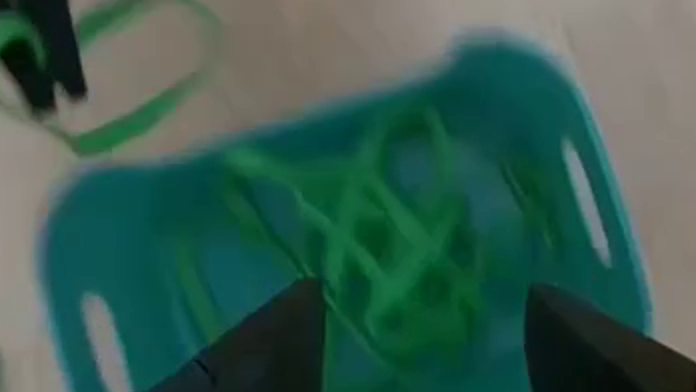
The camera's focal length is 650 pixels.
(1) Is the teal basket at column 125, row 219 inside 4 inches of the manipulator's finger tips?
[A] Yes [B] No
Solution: [B]
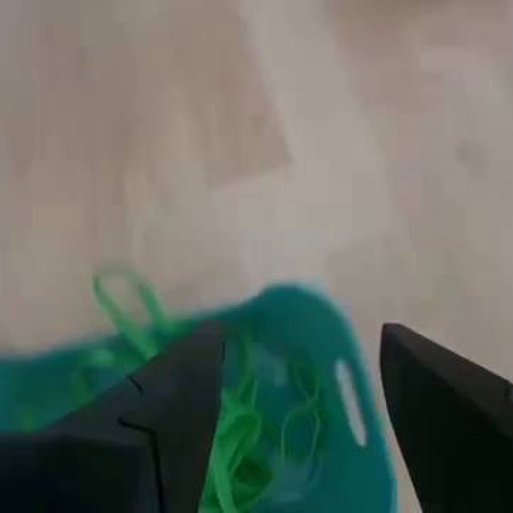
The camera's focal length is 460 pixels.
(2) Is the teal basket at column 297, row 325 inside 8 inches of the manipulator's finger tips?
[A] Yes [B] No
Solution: [A]
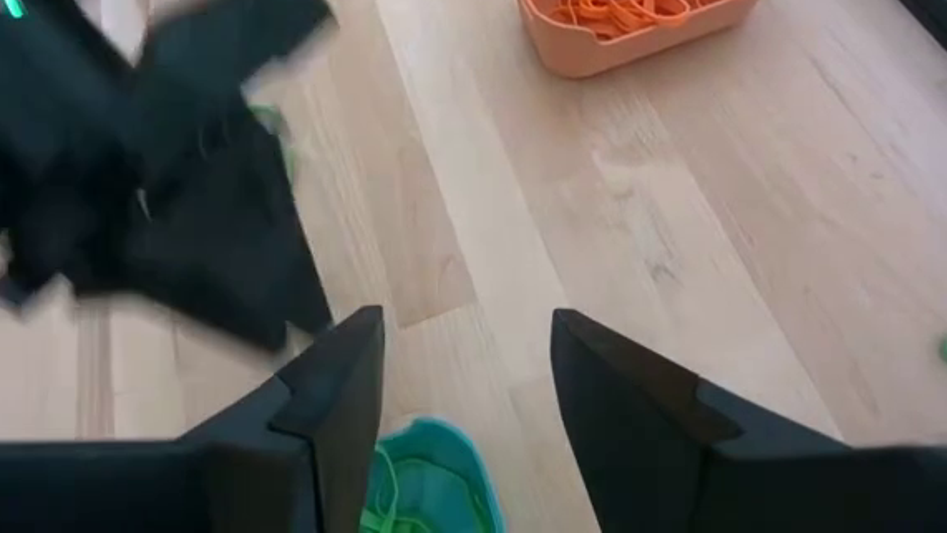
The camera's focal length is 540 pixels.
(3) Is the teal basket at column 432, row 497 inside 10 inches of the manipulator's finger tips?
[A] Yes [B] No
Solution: [A]
